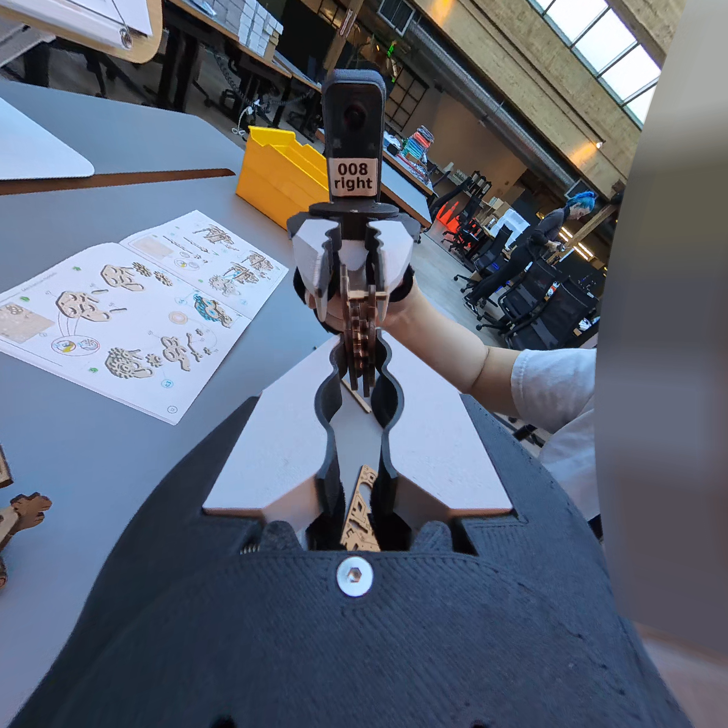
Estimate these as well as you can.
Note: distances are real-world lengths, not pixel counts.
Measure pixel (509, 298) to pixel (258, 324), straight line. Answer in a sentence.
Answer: Pixel (509, 298) and pixel (258, 324) are 370.6 centimetres apart.
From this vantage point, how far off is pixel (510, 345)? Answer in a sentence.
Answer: The depth at pixel (510, 345) is 265.3 centimetres.
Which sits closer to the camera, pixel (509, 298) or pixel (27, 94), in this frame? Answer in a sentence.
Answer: The nearer to the camera, of pixel (509, 298) and pixel (27, 94), is pixel (27, 94).
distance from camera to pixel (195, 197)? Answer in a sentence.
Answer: As far as I can tell, pixel (195, 197) is 43.8 centimetres from the camera.
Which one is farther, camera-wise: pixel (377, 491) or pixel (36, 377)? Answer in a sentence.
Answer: Given pixel (377, 491) and pixel (36, 377), the farther one from the lens is pixel (377, 491).
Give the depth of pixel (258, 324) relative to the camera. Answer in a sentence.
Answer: The distance from the camera to pixel (258, 324) is 34.3 centimetres.
